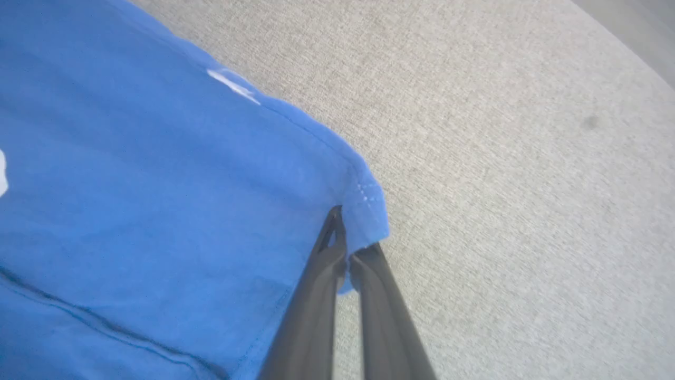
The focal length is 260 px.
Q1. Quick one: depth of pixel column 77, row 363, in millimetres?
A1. About 126 millimetres from the camera.

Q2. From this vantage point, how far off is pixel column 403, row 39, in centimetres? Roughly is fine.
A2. 16 centimetres, roughly.

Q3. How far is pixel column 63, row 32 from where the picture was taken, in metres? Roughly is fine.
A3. Somewhere near 0.13 metres.

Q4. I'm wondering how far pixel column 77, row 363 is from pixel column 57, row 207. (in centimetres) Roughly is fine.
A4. Just about 8 centimetres.

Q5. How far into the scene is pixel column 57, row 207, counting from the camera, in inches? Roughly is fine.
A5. I'd say 5 inches.

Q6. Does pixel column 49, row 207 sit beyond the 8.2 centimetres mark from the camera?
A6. Yes

